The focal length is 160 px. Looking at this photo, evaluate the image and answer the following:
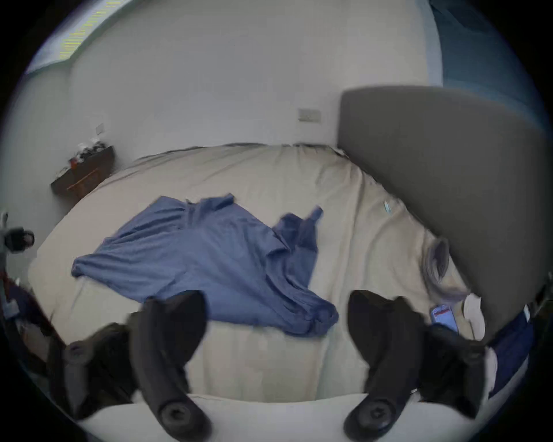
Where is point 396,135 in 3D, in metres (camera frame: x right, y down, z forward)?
(0.523, -0.373, 0.523)

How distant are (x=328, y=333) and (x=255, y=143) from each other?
1.338 metres

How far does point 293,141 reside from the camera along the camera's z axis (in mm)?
1246

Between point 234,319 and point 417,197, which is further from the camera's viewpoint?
point 417,197

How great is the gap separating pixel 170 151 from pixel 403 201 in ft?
5.584

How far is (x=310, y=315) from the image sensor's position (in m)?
0.232

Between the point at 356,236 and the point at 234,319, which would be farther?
the point at 356,236

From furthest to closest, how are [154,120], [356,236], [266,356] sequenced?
[154,120], [356,236], [266,356]

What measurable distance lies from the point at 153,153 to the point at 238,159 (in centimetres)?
103.5

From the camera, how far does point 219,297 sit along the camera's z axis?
0.262 metres

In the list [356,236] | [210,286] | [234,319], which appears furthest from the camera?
[356,236]

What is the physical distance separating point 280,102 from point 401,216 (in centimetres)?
113.3

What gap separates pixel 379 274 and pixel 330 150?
110.5 cm

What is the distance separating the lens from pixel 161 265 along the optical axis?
31.2 centimetres

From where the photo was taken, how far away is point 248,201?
53.1 cm

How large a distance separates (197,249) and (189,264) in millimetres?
46

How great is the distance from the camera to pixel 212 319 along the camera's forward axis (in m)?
0.235

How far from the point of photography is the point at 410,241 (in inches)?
15.11

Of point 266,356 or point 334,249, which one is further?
point 334,249

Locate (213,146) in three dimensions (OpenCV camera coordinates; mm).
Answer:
(-532, -638, 1228)

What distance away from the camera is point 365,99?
0.690m

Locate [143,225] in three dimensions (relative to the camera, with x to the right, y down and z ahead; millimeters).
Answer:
(-422, 14, 412)

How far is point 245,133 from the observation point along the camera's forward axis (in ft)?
3.896
